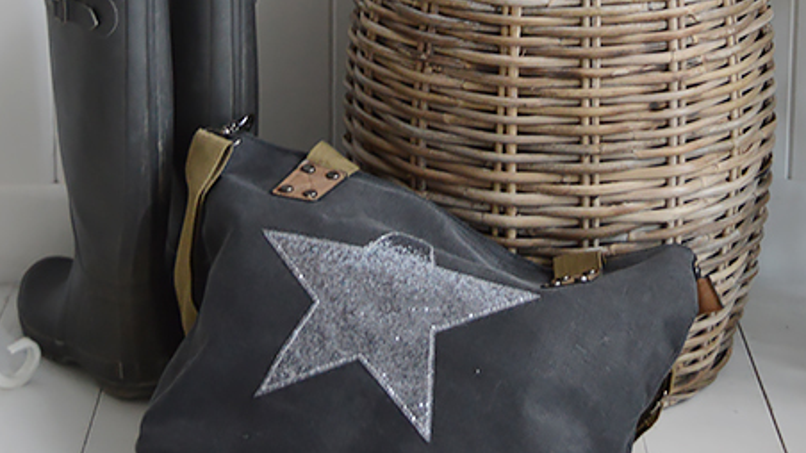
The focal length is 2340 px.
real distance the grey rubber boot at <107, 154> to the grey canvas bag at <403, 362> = 0.3 m
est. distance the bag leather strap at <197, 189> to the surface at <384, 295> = 0.2 m
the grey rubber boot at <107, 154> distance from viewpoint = 2.0 m
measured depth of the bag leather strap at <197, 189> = 1.9 m
